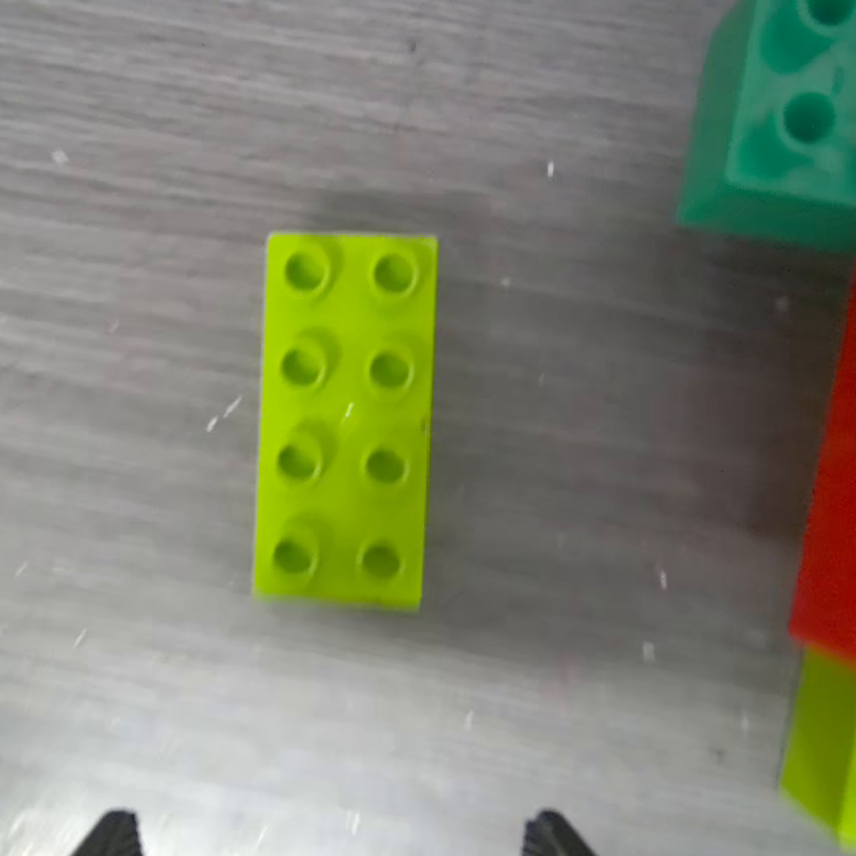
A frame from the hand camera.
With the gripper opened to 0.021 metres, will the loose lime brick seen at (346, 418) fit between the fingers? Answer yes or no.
no
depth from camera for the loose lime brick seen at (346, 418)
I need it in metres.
0.128
